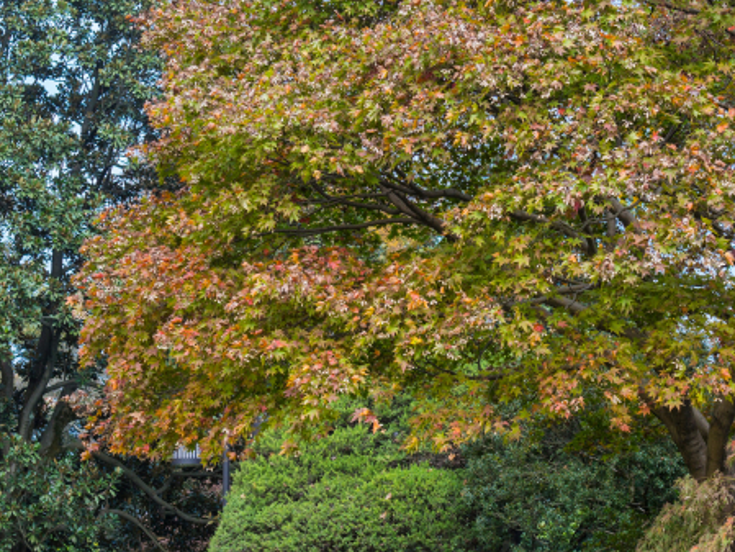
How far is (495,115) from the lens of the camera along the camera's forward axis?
29.6 ft

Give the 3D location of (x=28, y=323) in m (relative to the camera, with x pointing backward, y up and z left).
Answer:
(-20.24, -0.81, 5.83)

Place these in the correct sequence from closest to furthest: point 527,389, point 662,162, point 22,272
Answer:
point 662,162 → point 527,389 → point 22,272

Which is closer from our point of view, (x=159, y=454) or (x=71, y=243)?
(x=159, y=454)

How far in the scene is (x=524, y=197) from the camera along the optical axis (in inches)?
336

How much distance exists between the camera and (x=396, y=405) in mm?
16975

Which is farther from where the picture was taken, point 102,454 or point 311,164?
point 102,454

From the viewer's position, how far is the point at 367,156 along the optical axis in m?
8.71

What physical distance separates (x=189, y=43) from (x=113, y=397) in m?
3.42

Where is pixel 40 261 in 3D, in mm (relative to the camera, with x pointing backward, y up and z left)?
(-21912, 284, 6112)

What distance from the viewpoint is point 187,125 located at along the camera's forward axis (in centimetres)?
988

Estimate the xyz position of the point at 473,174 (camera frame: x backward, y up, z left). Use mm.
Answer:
(-9841, 875, -920)

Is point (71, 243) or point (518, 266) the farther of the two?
point (71, 243)

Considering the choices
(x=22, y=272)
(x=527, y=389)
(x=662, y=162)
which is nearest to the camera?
(x=662, y=162)

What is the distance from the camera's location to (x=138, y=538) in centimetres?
2344

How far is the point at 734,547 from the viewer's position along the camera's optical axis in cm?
949

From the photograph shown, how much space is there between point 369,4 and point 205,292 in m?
3.09

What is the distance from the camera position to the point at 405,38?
888 centimetres

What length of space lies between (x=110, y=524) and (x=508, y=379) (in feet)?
46.7

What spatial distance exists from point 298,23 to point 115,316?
3.21 meters

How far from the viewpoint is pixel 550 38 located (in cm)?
859

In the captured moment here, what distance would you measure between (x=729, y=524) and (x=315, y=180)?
4.27 metres

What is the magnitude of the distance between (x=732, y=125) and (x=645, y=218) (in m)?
1.12
